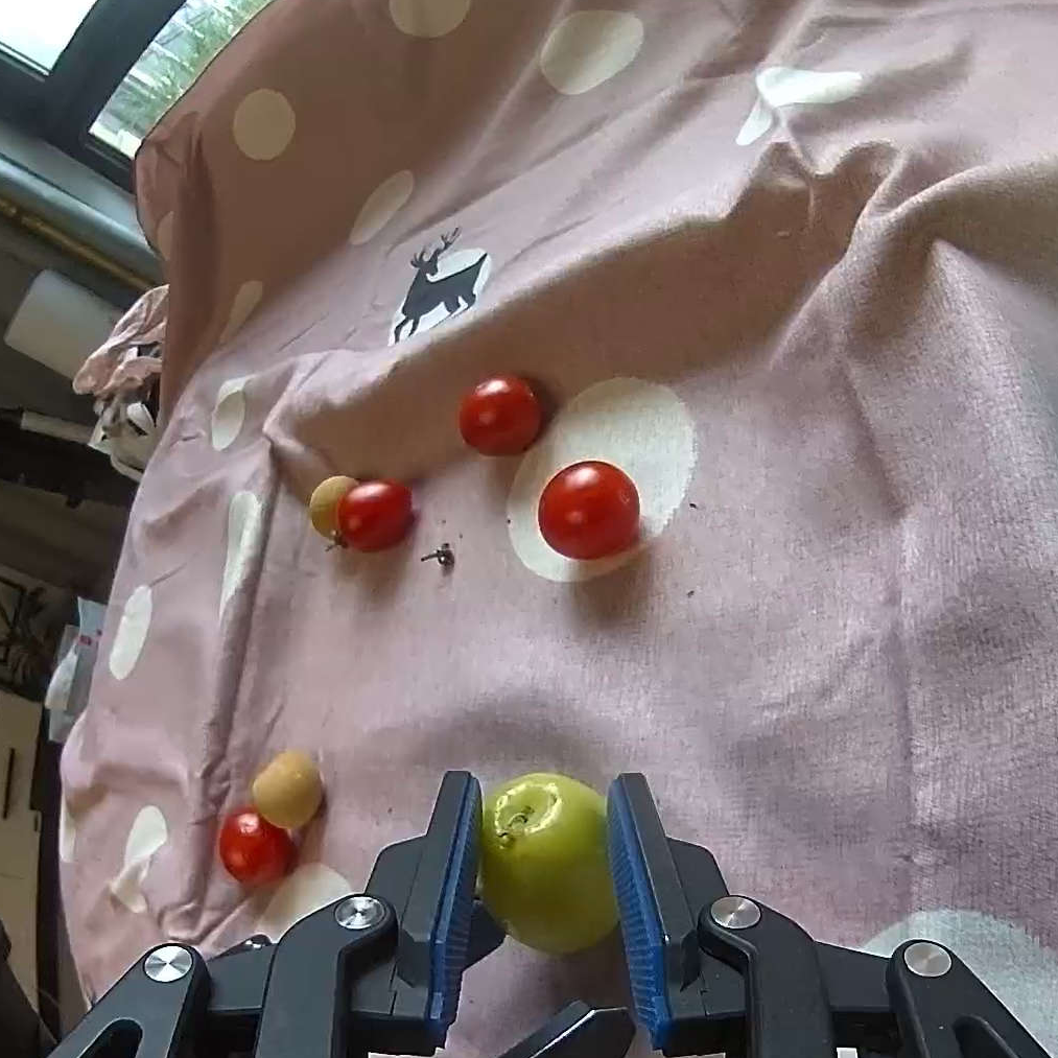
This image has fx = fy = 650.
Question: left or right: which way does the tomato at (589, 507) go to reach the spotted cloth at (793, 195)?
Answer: right

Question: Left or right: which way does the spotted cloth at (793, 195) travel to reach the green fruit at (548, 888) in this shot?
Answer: left

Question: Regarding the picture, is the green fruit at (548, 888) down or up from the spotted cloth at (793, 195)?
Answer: down

